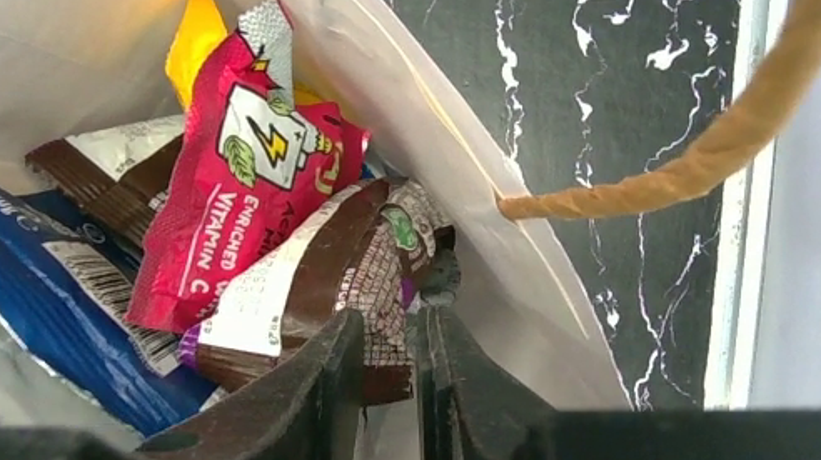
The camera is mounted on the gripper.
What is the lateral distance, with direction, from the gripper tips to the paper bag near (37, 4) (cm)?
left: 7.3
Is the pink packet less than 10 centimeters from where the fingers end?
yep
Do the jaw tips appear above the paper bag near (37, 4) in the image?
nope
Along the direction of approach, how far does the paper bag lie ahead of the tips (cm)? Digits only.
4.5
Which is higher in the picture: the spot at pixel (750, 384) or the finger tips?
the finger tips
